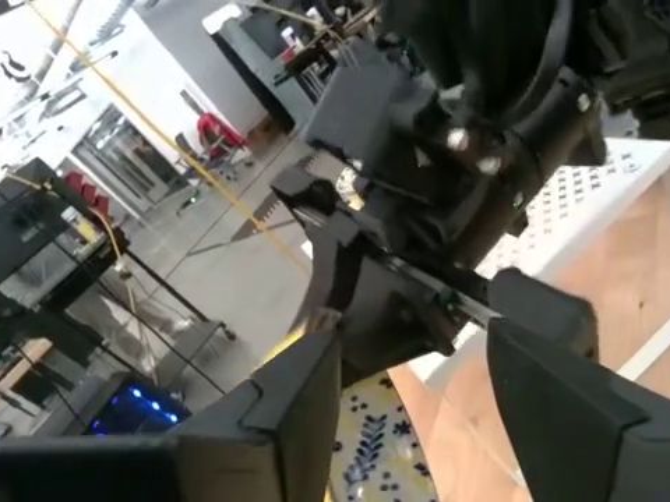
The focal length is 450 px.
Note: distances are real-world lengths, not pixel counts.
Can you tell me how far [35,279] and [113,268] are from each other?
380 mm

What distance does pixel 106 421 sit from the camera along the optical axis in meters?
2.184

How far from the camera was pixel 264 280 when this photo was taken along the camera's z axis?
10.775ft

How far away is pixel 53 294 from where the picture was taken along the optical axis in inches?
97.07

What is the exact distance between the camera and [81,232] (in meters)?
2.465

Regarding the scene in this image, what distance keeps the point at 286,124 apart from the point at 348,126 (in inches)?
212.68

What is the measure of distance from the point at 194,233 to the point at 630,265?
4745mm

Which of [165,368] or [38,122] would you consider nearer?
[165,368]

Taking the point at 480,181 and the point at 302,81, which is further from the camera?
the point at 302,81

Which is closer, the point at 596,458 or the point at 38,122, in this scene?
the point at 596,458

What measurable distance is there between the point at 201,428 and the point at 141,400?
2.533 metres

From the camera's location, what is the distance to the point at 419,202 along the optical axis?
0.581 ft

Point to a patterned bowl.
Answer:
[371, 439]

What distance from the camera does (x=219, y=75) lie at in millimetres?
4990

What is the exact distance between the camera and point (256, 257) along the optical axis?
3.739 meters

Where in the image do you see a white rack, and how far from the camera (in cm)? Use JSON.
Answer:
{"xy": [623, 202], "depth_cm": 28.2}

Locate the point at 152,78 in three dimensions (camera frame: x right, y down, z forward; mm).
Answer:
(-1880, -1788, 4827)

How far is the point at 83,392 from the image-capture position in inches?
91.40

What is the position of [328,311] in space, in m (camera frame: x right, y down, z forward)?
(-0.002, 0.026, 0.194)
